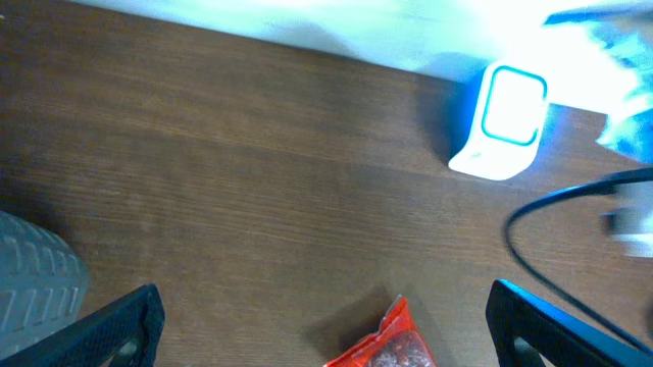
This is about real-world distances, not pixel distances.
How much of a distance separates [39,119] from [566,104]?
706 millimetres

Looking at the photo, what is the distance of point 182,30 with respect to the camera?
0.42 metres

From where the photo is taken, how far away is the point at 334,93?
1.432 ft

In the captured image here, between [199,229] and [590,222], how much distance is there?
0.52 metres

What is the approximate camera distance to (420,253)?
0.40 m

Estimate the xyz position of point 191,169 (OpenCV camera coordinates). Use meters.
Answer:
(-0.155, -0.017, 0.374)

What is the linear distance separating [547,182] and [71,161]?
0.60 meters

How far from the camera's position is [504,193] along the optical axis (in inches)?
17.57

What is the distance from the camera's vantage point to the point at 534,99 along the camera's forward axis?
0.39 metres

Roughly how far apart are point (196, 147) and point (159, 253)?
123 mm

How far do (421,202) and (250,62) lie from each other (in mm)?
282

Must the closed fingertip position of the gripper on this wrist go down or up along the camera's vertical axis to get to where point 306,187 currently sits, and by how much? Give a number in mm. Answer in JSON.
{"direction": "up", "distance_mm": 31}

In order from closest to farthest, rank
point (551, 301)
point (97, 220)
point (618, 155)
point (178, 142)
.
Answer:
1. point (97, 220)
2. point (178, 142)
3. point (551, 301)
4. point (618, 155)

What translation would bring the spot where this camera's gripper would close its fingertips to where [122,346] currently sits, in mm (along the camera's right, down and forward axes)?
(-49, 6, -15)

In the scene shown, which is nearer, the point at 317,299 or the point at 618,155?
the point at 317,299

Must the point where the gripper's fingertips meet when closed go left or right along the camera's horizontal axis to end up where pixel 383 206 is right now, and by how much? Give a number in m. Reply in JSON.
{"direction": "right", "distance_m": 0.068}

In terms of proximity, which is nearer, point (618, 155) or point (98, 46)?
point (98, 46)

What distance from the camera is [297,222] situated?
38.1cm

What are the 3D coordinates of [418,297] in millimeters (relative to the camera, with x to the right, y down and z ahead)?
(106, 132, 385)

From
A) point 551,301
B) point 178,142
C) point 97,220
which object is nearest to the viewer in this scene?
point 97,220

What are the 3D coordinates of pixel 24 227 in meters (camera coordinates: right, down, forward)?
(-0.238, 0.034, 0.258)

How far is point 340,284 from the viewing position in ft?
1.22

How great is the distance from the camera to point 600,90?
1.548 feet

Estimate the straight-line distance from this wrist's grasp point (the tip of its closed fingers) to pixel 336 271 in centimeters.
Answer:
28.7

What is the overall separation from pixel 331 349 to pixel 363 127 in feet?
0.87

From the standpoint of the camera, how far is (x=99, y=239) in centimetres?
33.7

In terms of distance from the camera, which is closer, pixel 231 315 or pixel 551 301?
pixel 231 315
